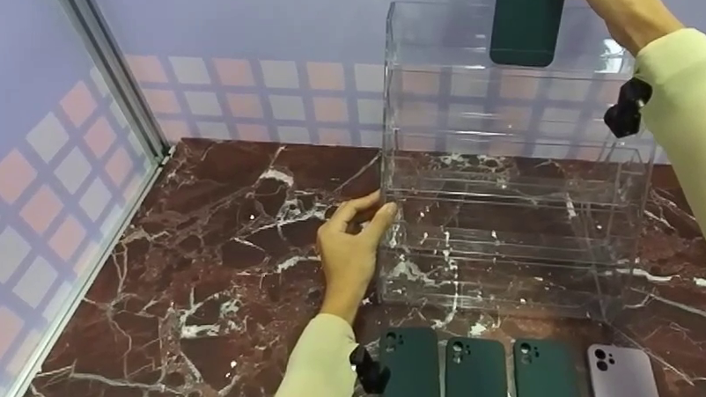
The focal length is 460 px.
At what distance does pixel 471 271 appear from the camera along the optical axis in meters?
0.67

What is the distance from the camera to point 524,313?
0.62 m

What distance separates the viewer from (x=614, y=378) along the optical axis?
21.55 inches

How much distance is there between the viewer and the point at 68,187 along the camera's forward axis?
74.4 centimetres

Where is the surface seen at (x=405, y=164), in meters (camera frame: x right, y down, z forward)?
(0.096, -0.062, 0.825)

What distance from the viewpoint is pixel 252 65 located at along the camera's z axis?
770mm

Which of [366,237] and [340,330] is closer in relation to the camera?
[340,330]

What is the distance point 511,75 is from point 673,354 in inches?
17.33

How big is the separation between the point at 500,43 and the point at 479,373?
399 mm

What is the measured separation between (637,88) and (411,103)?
41.1 cm

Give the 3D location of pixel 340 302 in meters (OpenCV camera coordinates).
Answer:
(-0.013, 0.113, 0.514)

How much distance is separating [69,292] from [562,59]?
2.773ft

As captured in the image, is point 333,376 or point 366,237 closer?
point 333,376

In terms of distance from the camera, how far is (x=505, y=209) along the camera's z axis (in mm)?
736

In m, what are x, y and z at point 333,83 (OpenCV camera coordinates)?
(-0.031, -0.191, 0.762)

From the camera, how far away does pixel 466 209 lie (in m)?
0.74

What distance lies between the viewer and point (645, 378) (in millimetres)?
542

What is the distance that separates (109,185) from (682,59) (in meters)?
0.84

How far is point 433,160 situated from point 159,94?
507 millimetres

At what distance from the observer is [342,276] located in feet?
1.72
